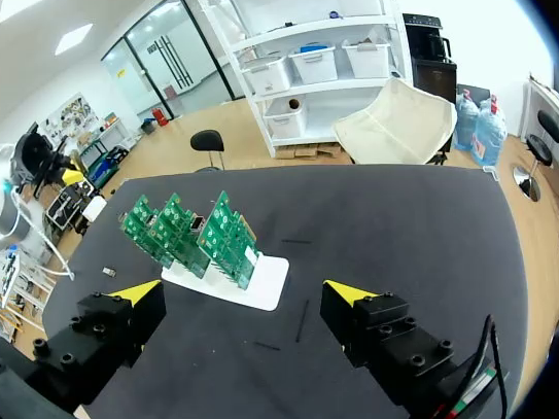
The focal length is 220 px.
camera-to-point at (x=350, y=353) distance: 7 centimeters
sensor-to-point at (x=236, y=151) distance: 207 centimeters
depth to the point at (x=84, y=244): 51 centimeters
